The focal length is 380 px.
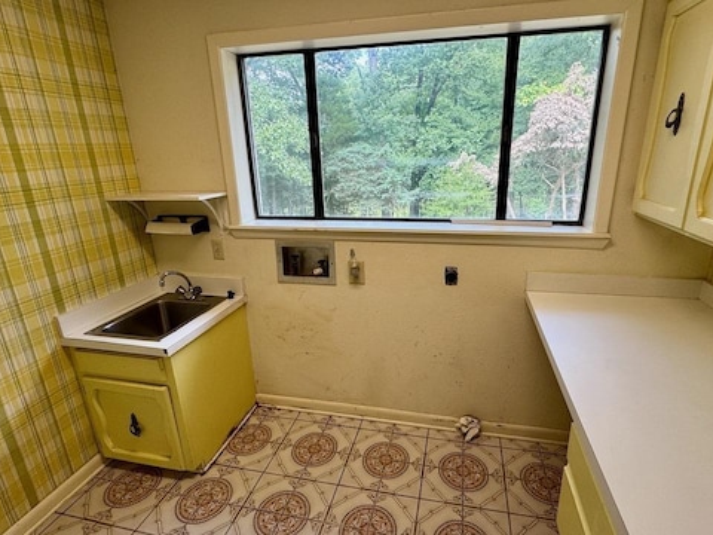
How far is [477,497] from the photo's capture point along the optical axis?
5.31 ft

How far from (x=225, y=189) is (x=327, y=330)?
2.99 ft

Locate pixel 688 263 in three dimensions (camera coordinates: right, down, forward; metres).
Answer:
(1.42, -0.02, 1.52)

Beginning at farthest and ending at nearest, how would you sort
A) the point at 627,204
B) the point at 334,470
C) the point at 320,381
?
the point at 320,381 → the point at 334,470 → the point at 627,204

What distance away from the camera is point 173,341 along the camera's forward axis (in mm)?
1622

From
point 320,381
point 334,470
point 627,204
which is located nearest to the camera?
point 627,204

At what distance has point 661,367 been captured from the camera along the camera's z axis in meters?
1.08

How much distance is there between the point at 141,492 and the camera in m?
1.78

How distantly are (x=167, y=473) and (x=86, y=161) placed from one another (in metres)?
1.52

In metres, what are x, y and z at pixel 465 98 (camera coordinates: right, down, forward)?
(0.51, -0.77, 1.71)

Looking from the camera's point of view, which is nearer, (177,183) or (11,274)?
(11,274)

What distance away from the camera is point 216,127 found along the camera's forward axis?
1.91 meters

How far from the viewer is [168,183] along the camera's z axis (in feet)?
6.74

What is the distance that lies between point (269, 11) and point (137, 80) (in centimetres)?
77

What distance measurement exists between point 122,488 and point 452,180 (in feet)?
6.93

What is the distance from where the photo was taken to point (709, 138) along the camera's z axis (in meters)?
1.02

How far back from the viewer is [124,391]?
1.74m

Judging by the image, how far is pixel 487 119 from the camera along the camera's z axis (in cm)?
170

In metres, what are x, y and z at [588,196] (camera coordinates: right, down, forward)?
(1.05, -0.32, 1.63)

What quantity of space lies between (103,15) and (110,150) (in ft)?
2.07

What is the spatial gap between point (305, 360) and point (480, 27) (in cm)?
182

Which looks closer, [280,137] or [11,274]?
[11,274]

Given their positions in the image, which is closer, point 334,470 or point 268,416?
point 334,470
